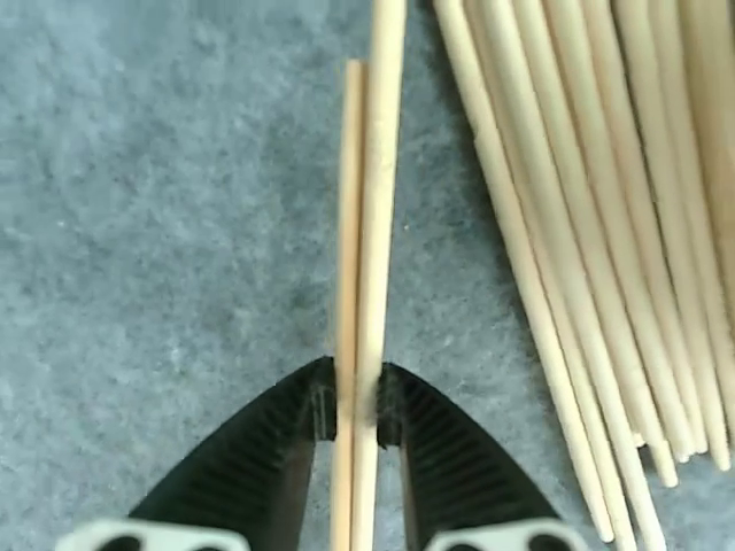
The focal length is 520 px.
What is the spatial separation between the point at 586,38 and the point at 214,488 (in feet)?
0.36

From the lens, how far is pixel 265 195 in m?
0.12

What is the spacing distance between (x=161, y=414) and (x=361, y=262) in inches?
2.88

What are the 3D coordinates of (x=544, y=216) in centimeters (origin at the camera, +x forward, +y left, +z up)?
(11.8, -3.7, 1.4)

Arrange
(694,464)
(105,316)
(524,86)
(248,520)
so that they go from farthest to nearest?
(694,464)
(105,316)
(524,86)
(248,520)

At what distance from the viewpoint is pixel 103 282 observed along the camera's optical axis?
0.13 metres

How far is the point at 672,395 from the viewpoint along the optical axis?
136mm

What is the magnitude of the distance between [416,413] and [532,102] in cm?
7.0

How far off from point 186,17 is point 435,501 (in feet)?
0.35

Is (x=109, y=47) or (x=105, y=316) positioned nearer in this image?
(x=109, y=47)

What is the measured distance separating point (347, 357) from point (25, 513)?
0.359 ft

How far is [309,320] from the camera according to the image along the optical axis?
5.22 inches

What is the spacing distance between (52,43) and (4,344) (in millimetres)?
75

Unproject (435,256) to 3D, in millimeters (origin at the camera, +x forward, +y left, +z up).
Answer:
(129, -14, 5)

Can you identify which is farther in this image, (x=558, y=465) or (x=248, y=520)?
(x=558, y=465)

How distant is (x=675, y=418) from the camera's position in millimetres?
138

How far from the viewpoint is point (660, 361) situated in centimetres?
13.2

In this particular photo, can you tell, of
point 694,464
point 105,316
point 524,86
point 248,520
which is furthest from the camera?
point 694,464

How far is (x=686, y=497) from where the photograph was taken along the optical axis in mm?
155

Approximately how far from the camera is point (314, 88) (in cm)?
11.4

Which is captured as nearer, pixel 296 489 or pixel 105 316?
pixel 296 489

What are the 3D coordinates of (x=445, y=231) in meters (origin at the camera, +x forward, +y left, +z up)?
(0.127, -0.016, 0.011)

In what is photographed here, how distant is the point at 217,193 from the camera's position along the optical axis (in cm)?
12.1
